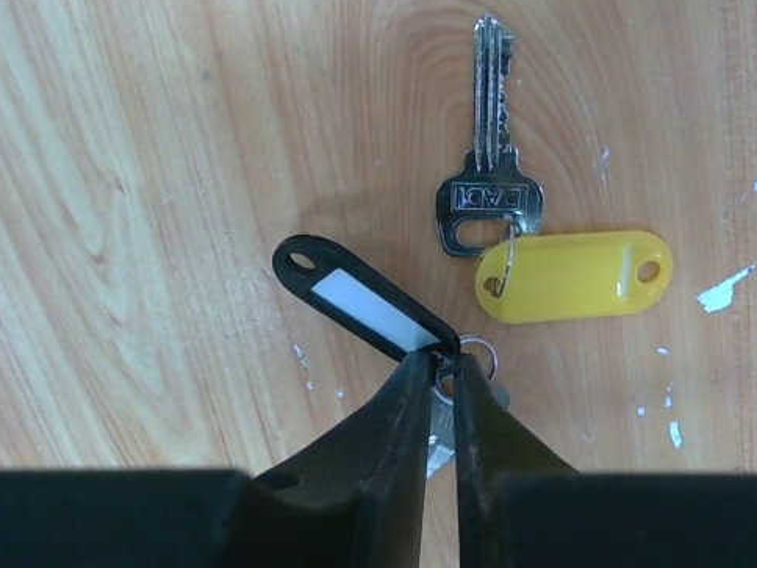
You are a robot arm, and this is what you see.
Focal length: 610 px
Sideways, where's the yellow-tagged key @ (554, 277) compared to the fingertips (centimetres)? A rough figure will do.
3 cm to the right
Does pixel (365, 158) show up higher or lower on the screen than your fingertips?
higher
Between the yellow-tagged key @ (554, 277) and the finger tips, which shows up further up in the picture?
the yellow-tagged key @ (554, 277)
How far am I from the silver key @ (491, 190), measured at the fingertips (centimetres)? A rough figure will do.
4 cm
